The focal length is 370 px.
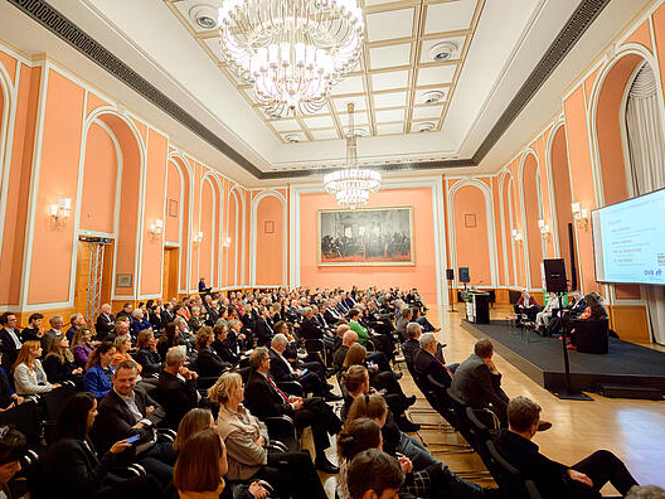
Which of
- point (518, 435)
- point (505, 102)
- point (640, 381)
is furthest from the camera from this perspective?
point (505, 102)

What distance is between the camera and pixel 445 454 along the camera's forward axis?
331 centimetres

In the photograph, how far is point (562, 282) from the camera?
5.18m

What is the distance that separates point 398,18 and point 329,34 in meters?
4.02

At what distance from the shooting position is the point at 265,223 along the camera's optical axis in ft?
54.1

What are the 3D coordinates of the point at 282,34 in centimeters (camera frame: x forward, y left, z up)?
(429, 60, 252)

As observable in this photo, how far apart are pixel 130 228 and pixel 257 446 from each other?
316 inches

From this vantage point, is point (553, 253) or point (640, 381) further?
point (553, 253)

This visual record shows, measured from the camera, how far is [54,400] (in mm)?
2801

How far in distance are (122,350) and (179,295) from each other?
7.93 metres

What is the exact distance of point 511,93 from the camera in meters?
8.96

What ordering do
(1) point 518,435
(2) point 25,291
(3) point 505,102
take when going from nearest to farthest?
(1) point 518,435 < (2) point 25,291 < (3) point 505,102

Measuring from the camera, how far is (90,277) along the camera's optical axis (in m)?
8.14

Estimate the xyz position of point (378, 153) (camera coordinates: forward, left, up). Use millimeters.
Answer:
(14482, -1741, 3747)

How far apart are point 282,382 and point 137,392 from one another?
4.76ft

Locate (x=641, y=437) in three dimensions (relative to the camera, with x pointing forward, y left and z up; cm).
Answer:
(352, -278, -170)

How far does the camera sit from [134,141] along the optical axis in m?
8.64

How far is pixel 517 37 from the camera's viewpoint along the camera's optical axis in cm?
726

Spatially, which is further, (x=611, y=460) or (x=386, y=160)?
(x=386, y=160)

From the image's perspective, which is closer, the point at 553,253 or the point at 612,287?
the point at 612,287

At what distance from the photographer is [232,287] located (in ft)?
48.0

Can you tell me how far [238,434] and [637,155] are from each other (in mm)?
8732

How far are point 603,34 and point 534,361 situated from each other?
5.64 m
